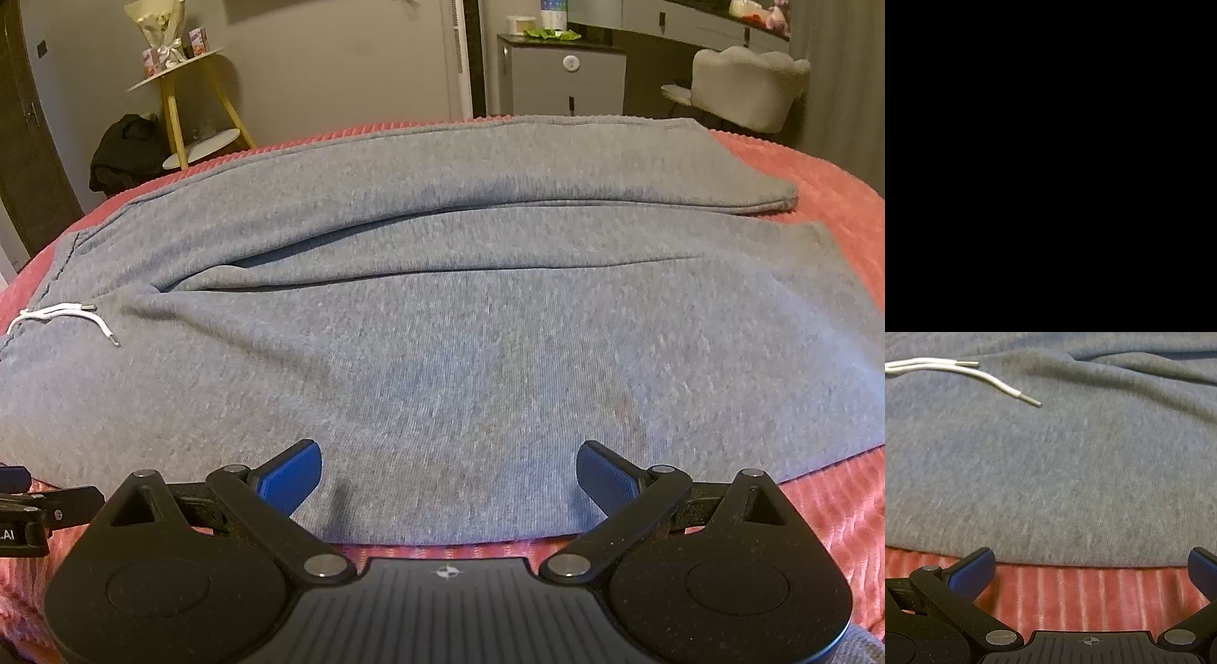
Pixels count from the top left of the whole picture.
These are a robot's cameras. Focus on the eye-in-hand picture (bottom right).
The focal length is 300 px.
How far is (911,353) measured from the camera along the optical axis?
0.876ft

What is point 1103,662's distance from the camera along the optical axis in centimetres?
5.6

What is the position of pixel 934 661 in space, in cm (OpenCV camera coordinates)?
(-2.6, 3.5, 5.5)

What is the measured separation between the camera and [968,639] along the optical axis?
0.067m

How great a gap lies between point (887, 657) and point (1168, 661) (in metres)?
0.061

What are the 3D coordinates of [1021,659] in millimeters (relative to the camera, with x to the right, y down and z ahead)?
(-7, 34, 58)

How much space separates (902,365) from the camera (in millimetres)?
255

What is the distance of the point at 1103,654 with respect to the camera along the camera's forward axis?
5.7 centimetres

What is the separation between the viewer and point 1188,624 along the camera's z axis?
6.5 cm

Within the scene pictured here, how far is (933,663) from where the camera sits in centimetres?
5.4

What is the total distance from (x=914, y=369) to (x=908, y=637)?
0.269 meters

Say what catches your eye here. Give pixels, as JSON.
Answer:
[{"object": "white drawstring", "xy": [942, 368]}]

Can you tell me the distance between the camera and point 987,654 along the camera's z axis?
0.198ft
